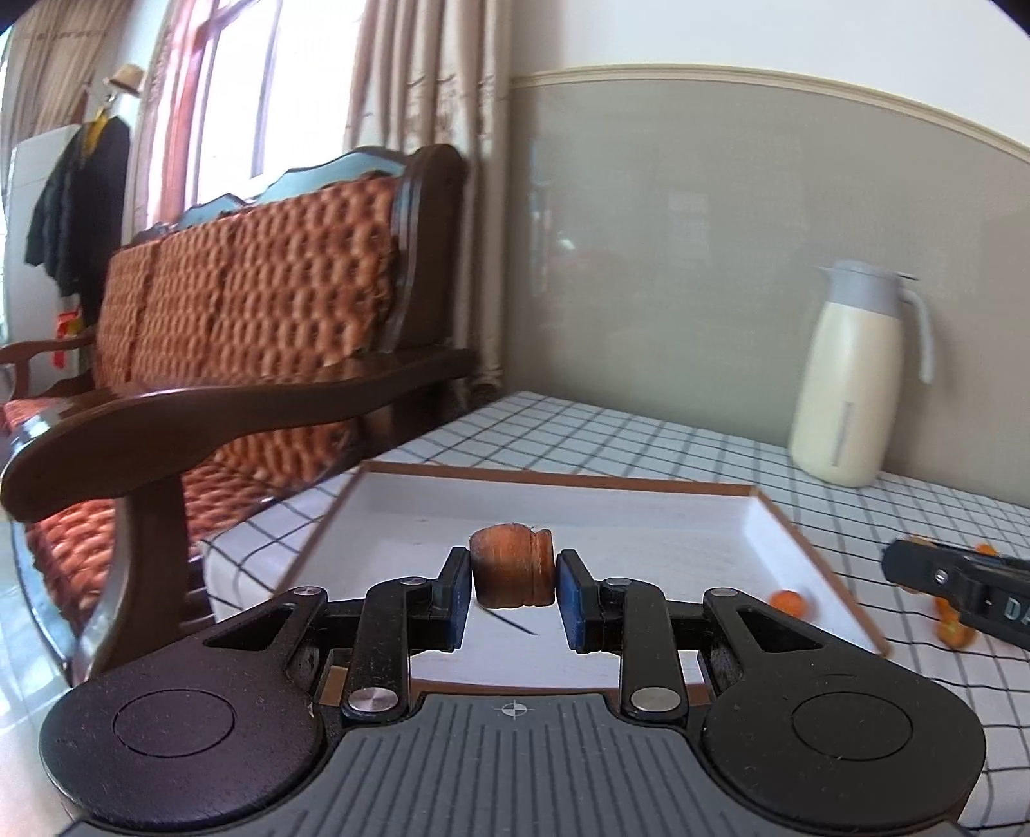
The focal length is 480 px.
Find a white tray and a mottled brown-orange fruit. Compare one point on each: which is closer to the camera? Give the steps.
White tray: pixel (688, 539), depth ≈ 37.3 cm
Mottled brown-orange fruit: pixel (513, 559), depth ≈ 13.7 cm
Depths: 13.7 < 37.3
Answer: mottled brown-orange fruit
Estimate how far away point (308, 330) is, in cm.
70.9
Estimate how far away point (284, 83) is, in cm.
103.1
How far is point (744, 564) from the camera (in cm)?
34.2
